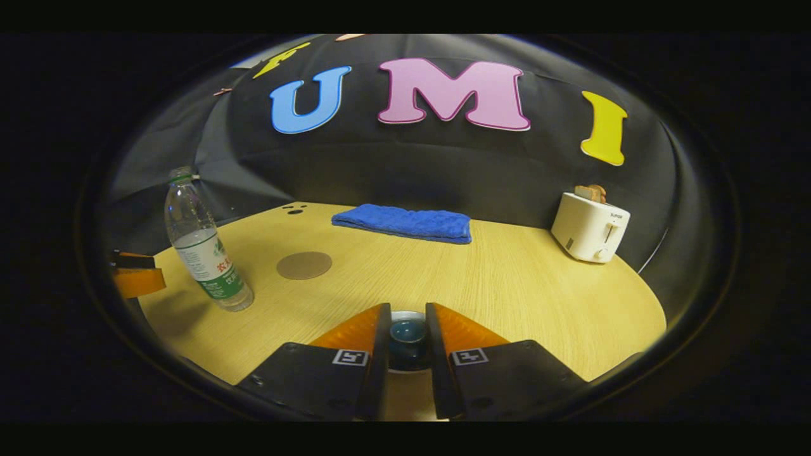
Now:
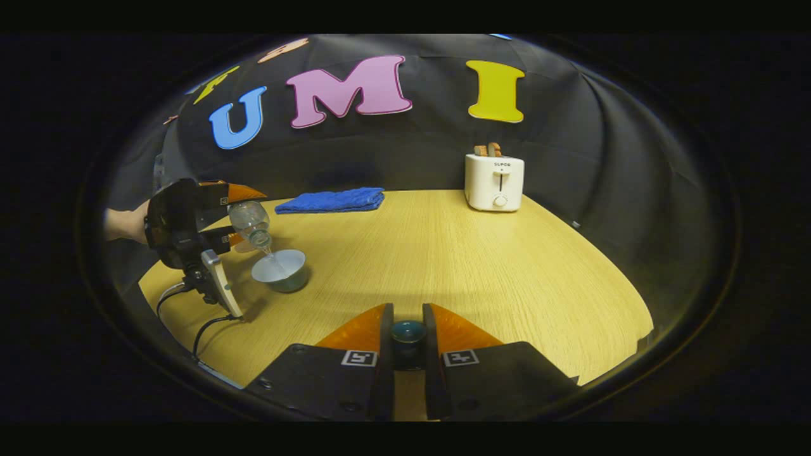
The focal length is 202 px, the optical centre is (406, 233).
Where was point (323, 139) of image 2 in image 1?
[410, 143]
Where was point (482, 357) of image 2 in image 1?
on the gripper
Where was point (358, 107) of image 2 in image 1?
[469, 114]
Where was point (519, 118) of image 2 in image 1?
[621, 161]
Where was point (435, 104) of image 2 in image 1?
[551, 130]
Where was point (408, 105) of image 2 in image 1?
[526, 125]
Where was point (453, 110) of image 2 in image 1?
[568, 141]
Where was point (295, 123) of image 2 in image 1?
[384, 116]
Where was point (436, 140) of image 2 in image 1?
[544, 172]
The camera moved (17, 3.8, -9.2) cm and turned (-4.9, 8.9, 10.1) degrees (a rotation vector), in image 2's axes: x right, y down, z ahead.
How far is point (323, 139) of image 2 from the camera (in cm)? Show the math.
Match in image 1: (410, 143)
Lens distortion: too large to triangulate
Depth by eye ≈ 54.4 cm
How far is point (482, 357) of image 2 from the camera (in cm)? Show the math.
Match in image 1: it moves with the camera, so can't triangulate
Depth by eye ≈ 6.5 cm
